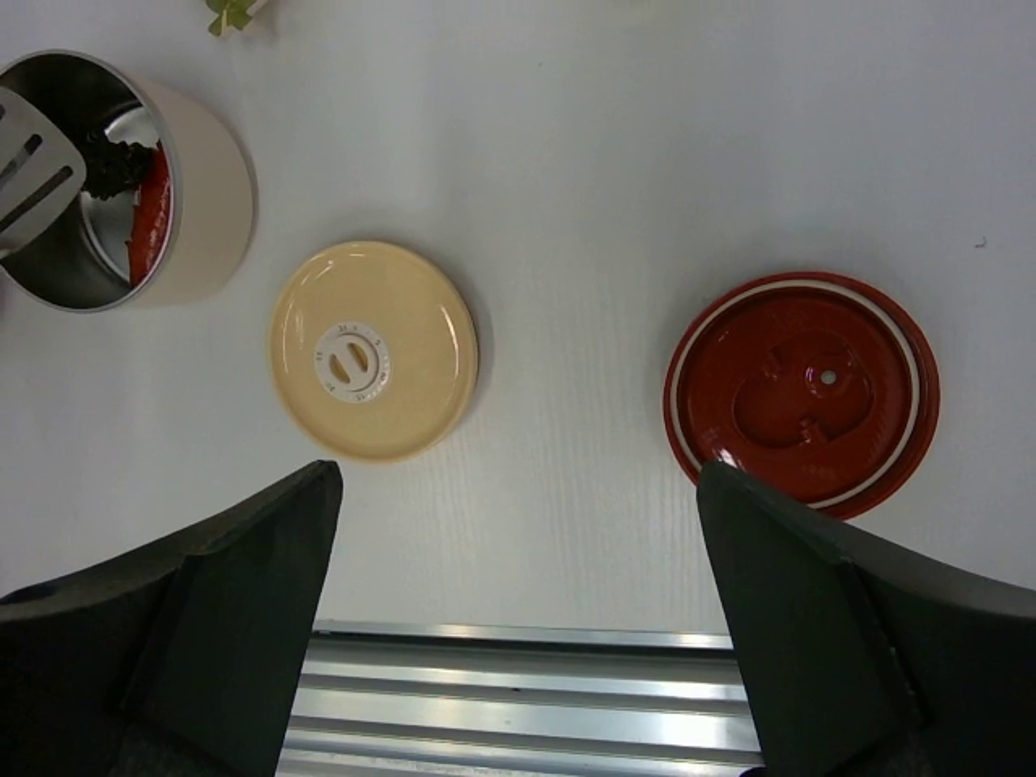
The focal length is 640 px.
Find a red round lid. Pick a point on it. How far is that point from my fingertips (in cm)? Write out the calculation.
Where the fingertips would meet: pixel (517, 478), depth ~ 14.9 cm
Red round lid: pixel (803, 379), depth ~ 29.0 cm
Forward = object depth - fingertip depth = 29.0 - 14.9 = 14.1 cm
Right of the fingertips ~ 13.0 cm
Down from the fingertips ~ -2.7 cm
Total distance = sqrt(forward**2 + right**2 + down**2) = sqrt(14.1**2 + 13.0**2 + (-2.7)**2) = 19.4 cm
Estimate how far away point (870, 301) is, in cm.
27.5
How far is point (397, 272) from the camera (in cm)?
31.5
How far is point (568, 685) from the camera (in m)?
0.349
